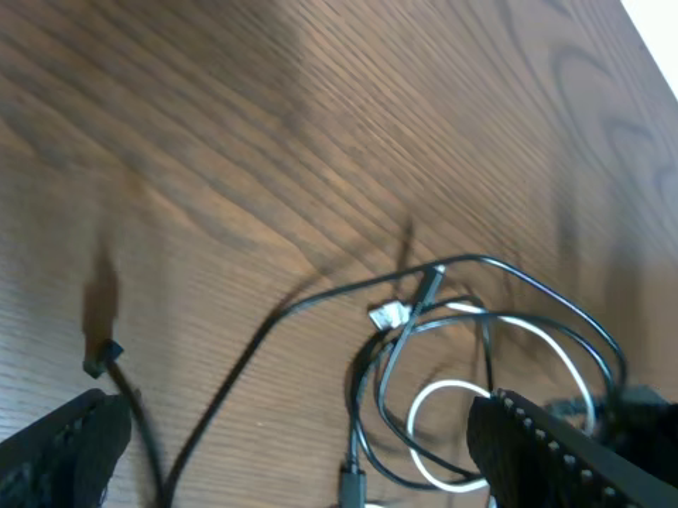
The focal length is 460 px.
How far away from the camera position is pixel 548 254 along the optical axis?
1.332 ft

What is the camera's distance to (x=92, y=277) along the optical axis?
0.186 m

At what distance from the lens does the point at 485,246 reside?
35.0cm

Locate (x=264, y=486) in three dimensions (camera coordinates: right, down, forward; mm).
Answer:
(-42, 130, 252)

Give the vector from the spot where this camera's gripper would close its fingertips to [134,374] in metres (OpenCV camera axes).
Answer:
(-0.085, 0.021, 0.107)

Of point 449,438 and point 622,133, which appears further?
point 622,133

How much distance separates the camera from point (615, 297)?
0.495 meters

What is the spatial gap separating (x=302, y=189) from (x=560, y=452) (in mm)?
193

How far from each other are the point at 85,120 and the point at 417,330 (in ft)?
0.754

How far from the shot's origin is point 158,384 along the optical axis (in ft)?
0.686

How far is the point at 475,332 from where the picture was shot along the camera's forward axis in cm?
35.4

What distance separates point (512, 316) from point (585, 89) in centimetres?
21.4

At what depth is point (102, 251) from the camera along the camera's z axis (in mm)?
188

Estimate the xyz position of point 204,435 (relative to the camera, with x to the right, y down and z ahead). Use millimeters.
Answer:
(-68, 92, 226)

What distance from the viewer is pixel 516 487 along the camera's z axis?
8.8cm

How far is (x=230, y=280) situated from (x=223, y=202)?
3.9 centimetres

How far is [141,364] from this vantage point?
203 millimetres

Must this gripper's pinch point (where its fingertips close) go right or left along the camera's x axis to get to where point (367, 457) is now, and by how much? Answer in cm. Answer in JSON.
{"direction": "right", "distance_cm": 2.7}

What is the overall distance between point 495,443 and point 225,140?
0.176 meters

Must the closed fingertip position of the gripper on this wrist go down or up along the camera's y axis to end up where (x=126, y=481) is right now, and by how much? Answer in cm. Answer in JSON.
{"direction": "down", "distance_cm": 7.2}

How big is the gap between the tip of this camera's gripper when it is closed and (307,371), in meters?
0.170

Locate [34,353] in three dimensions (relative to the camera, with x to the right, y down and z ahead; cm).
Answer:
(-12.4, 4.0, 17.6)

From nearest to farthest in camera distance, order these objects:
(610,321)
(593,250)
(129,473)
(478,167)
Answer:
(129,473), (478,167), (593,250), (610,321)

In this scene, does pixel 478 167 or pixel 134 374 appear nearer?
pixel 134 374

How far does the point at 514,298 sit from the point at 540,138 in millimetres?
130

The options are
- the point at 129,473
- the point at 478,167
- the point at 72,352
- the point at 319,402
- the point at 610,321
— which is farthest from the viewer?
the point at 610,321
